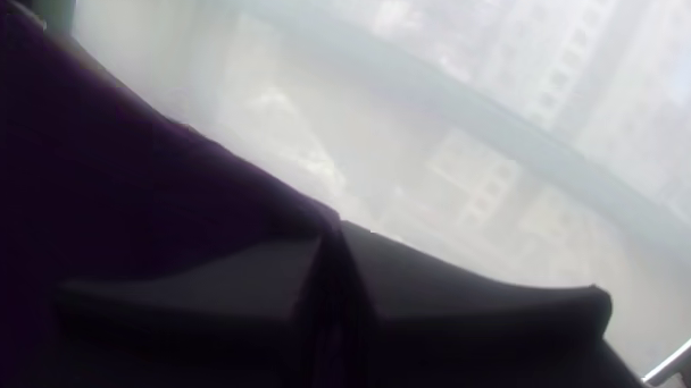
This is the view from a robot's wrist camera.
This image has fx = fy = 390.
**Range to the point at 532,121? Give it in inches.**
22.0 inches.

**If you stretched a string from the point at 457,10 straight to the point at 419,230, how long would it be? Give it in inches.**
15.9 inches.

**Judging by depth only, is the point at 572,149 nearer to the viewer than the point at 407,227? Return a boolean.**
True

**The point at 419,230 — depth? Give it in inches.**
28.9 inches.

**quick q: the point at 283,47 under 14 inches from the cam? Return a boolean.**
False

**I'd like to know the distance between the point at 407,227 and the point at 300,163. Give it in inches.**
9.9 inches.

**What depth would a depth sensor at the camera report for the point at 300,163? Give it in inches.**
31.6 inches.

